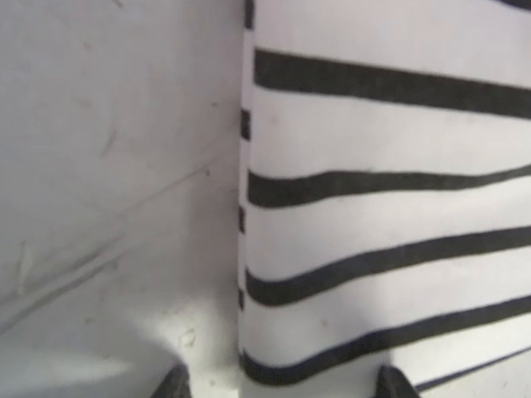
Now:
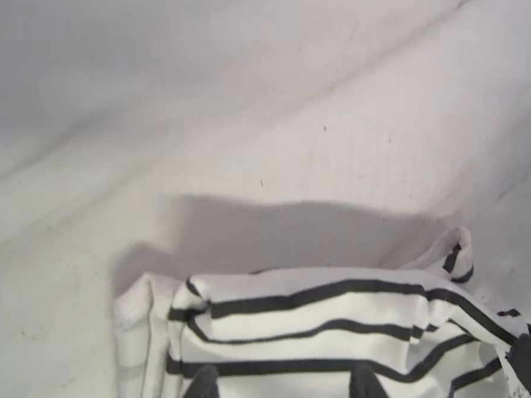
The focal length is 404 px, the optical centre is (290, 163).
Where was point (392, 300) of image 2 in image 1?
out of view
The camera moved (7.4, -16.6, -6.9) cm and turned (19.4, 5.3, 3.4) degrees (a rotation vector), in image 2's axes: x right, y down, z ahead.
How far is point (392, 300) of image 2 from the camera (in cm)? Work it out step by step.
Same point in image 1: out of view, so can't triangulate
Depth ~ 18.1 cm
